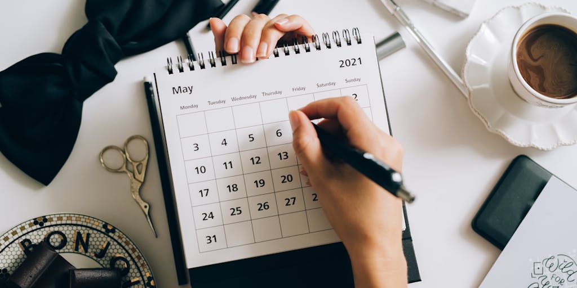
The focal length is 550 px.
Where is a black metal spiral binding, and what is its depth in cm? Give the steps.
Location: (275, 51)
Edge pixels: (166, 67), (360, 36)
Apparent size = sqrt((360 - 166)**2 + (67 - 36)**2) = 196 px
Physical size ~ 16.9 cm
Depth = focal length * physical size / apparent size = 550 * 16.9 / 196 = 47.4 cm
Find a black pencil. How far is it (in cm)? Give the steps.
Location: (167, 185)
Edge pixels: (147, 79), (184, 283)
Apparent size = sqrt((184 - 147)**2 + (283 - 79)**2) = 207 px
Physical size ~ 19.4 cm
Depth = focal length * physical size / apparent size = 550 * 19.4 / 207 = 51.5 cm
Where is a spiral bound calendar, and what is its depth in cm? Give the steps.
Location: (255, 142)
Edge pixels: (186, 260), (324, 33)
Apparent size = sqrt((324 - 186)**2 + (260 - 33)**2) = 266 px
Physical size ~ 22.5 cm
Depth = focal length * physical size / apparent size = 550 * 22.5 / 266 = 46.5 cm
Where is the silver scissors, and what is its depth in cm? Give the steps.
Location: (132, 172)
Edge pixels: (124, 143), (155, 236)
Apparent size = sqrt((155 - 124)**2 + (236 - 143)**2) = 98 px
Physical size ~ 9.3 cm
Depth = focal length * physical size / apparent size = 550 * 9.3 / 98 = 52.2 cm
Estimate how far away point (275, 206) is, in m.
0.46
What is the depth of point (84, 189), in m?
0.52
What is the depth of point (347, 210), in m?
0.41
